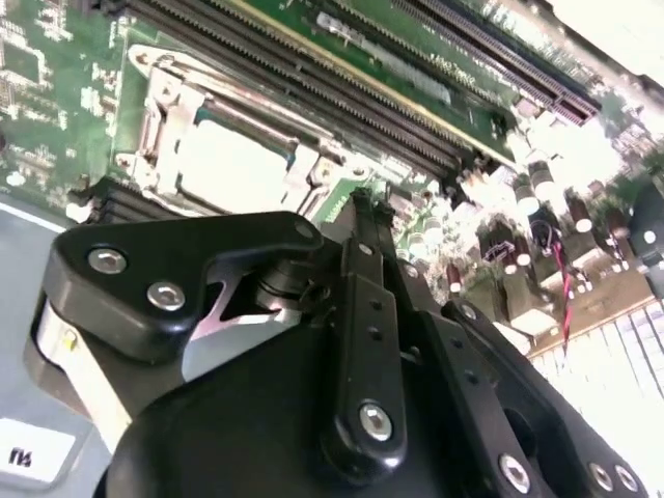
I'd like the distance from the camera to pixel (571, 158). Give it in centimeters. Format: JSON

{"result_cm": 15.8}

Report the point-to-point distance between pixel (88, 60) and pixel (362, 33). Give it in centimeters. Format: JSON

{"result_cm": 10.7}

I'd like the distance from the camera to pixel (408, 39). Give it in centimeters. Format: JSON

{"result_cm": 13.6}

